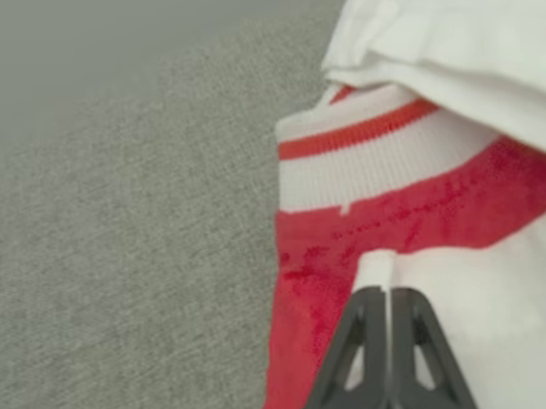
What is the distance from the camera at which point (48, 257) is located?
0.174m

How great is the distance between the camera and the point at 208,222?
0.522 feet

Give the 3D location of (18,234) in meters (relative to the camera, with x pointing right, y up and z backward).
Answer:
(-0.067, -0.009, -0.187)

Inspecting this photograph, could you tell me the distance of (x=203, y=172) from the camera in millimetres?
174

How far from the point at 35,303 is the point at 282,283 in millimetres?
66

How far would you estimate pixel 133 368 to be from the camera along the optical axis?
0.138 metres

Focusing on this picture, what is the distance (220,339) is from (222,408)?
0.62 inches

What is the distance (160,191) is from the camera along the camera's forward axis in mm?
176

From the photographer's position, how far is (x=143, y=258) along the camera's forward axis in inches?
6.29

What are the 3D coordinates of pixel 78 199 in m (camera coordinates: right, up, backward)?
(-0.052, 0.001, -0.188)

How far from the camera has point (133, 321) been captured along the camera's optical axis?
147mm

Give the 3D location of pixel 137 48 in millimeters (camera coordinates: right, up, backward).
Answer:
(-103, 122, -541)

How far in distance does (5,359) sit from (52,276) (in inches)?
0.90

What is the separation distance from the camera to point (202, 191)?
169 millimetres

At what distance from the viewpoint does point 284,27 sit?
0.709ft
